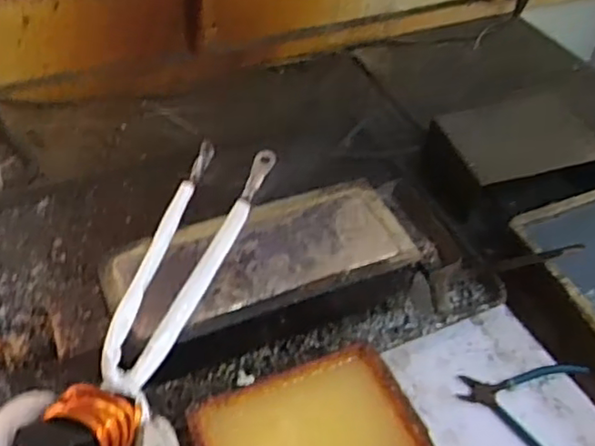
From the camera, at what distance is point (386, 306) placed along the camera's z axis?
75.2 centimetres

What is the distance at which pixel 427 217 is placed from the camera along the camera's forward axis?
770mm

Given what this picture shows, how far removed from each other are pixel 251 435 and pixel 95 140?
0.568 meters

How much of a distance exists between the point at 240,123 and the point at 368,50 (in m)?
0.390

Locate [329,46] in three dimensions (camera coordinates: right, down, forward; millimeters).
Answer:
(60, -330, 1141)

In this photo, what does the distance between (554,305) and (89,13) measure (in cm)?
79.3

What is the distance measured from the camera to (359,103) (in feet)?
3.282

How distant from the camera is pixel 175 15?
38.95 inches

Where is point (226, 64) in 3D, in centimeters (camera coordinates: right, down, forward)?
(-13.1, -29.0, 110.7)

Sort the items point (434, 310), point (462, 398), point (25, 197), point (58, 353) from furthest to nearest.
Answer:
point (25, 197) → point (434, 310) → point (462, 398) → point (58, 353)

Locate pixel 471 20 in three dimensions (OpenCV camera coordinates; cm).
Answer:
(36.1, -42.1, 127.8)

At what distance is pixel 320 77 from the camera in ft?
3.547

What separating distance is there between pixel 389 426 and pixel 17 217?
55.2cm

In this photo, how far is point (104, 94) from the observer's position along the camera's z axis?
1021mm

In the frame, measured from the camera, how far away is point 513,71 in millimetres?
1165

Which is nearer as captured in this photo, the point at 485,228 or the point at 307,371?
the point at 307,371

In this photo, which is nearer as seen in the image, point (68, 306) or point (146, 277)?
point (146, 277)

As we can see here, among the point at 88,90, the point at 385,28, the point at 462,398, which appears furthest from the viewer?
the point at 385,28

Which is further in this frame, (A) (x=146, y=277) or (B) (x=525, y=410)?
(B) (x=525, y=410)

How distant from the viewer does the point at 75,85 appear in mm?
1014

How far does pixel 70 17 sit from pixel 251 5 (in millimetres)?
306

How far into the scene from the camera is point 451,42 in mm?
1244

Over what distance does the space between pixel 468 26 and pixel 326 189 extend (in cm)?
69.8
